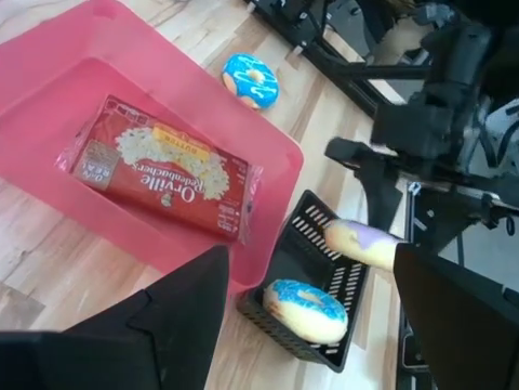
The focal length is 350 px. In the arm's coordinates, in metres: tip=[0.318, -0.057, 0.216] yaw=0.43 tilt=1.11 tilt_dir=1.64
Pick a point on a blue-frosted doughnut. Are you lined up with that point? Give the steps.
Blue-frosted doughnut: at (306, 307)
Spot straight below the gripper: (118, 373)
Gap right in the image ≈ 0.127 m
Gap up in the image ≈ 0.059 m
Image right, in the arm's axes = (cos(yaw), sin(yaw)) = (cos(0.43), sin(0.43)) = (0.909, 0.417)
Image up, in the arm's axes = (-sin(yaw), cos(yaw)) = (-0.417, 0.909)
Move = gap right × image right + gap up × image up = 0.127 × (0.909, 0.417) + 0.059 × (-0.417, 0.909) = (0.091, 0.107) m
New position = tip + move = (0.318, -0.057) + (0.091, 0.107) = (0.409, 0.050) m
Distance to move = √(0.091² + 0.107²) = 0.140 m
Lined up (within 0.02 m)? 0.140 ≥ 0.02, so no
